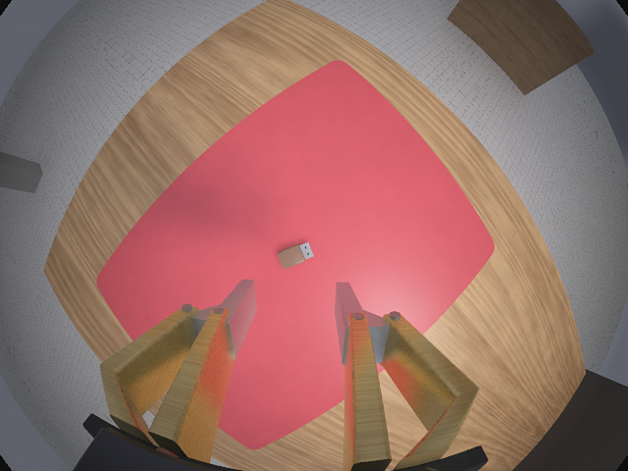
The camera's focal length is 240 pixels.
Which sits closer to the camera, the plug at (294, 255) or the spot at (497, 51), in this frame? The plug at (294, 255)
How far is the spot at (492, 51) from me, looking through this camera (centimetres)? 98.6 cm
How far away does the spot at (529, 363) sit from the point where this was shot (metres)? 0.247 m
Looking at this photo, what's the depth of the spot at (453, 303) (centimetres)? 23.7 cm
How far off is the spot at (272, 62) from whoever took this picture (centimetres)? 22.8 cm
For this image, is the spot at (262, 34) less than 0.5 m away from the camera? Yes
